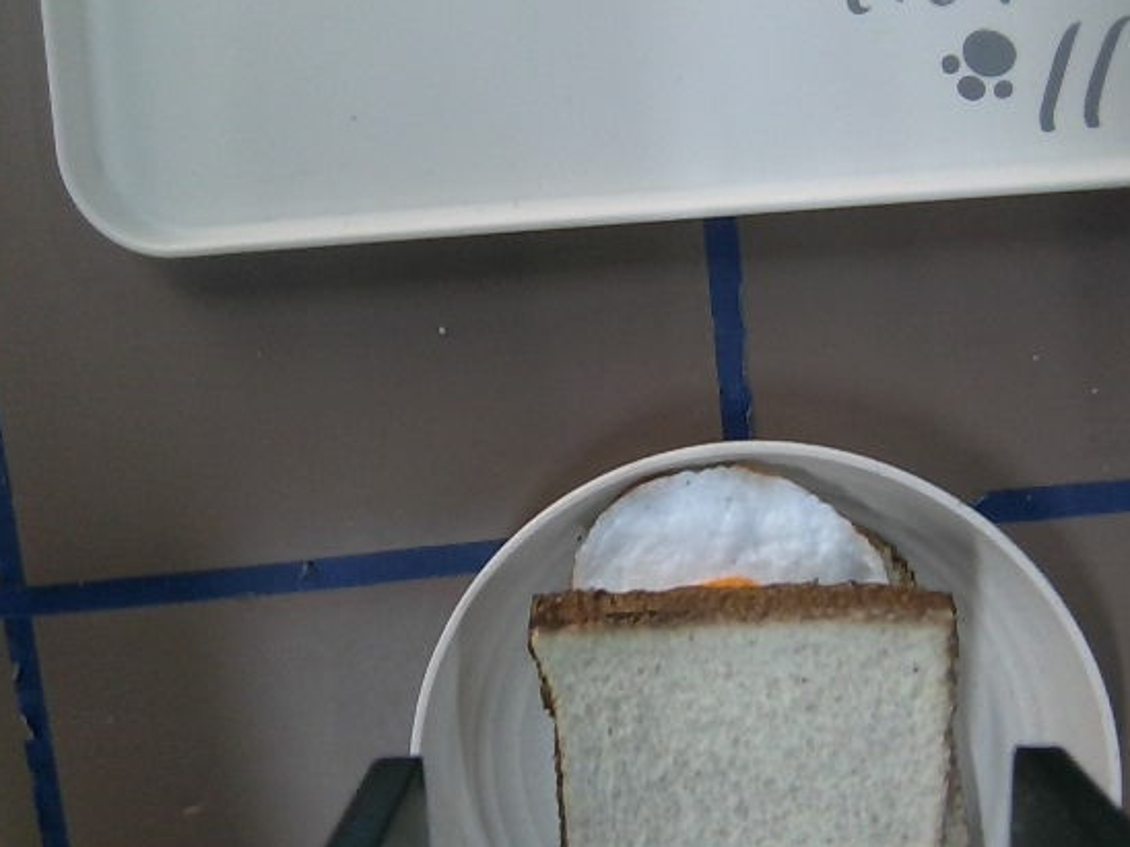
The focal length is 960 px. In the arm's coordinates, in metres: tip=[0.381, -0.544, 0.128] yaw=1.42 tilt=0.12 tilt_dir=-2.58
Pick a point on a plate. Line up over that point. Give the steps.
Plate: at (1029, 679)
Going straight down, the gripper lands at: (715, 646)
Gap right in the picture: about 0.088 m
Gap up in the picture: about -0.018 m
Picture right, in the arm's axes = (cos(yaw), sin(yaw)) = (cos(1.42), sin(1.42)) = (0.150, 0.989)
Picture up, in the arm's axes = (-sin(yaw), cos(yaw)) = (-0.989, 0.150)
Move = gap right * picture right + gap up * picture up = 0.088 * (0.150, 0.989) + (-0.018) * (-0.989, 0.150) = (0.031, 0.084) m
Goal = tip + move = (0.381, -0.544) + (0.031, 0.084) = (0.412, -0.460) m
Length of the move = sqrt(0.031^2 + 0.084^2) = 0.090 m
Lined up before the move (within 0.02 m)? 0.090 >= 0.02, so no
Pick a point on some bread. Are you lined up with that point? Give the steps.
Bread: at (753, 755)
Going straight down, the gripper lands at: (715, 646)
Gap right in the picture: about 0.010 m
Gap up in the picture: about -0.031 m
Picture right, in the arm's axes = (cos(yaw), sin(yaw)) = (cos(1.42), sin(1.42)) = (0.150, 0.989)
Picture up, in the arm's axes = (-sin(yaw), cos(yaw)) = (-0.989, 0.150)
Move = gap right * picture right + gap up * picture up = 0.010 * (0.150, 0.989) + (-0.031) * (-0.989, 0.150) = (0.032, 0.005) m
Goal = tip + move = (0.381, -0.544) + (0.032, 0.005) = (0.413, -0.539) m
Length of the move = sqrt(0.032^2 + 0.005^2) = 0.032 m
Lined up (within 0.02 m)? 0.032 >= 0.02, so no
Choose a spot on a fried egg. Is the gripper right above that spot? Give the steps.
Fried egg: at (730, 524)
Going straight down, the gripper lands at: (715, 646)
Gap right in the picture: about 0.005 m
Gap up in the picture: about 0.028 m
Picture right, in the arm's axes = (cos(yaw), sin(yaw)) = (cos(1.42), sin(1.42)) = (0.150, 0.989)
Picture up, in the arm's axes = (-sin(yaw), cos(yaw)) = (-0.989, 0.150)
Move = gap right * picture right + gap up * picture up = 0.005 * (0.150, 0.989) + 0.028 * (-0.989, 0.150) = (-0.027, 0.009) m
Goal = tip + move = (0.381, -0.544) + (-0.027, 0.009) = (0.354, -0.535) m
Length of the move = sqrt((-0.027)^2 + 0.009^2) = 0.028 m
Lined up (within 0.02 m)? 0.028 >= 0.02, so no
